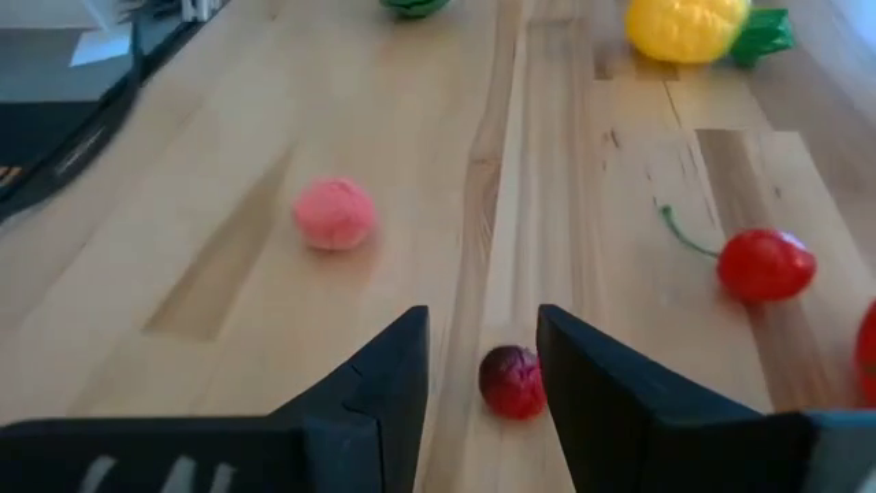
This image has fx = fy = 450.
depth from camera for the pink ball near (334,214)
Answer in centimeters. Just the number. 16.1
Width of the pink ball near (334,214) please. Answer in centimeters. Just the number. 3.0
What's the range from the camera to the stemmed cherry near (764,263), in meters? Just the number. 0.137
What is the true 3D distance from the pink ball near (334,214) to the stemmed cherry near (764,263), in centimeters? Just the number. 14.3
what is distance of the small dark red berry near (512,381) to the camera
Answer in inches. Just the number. 4.9
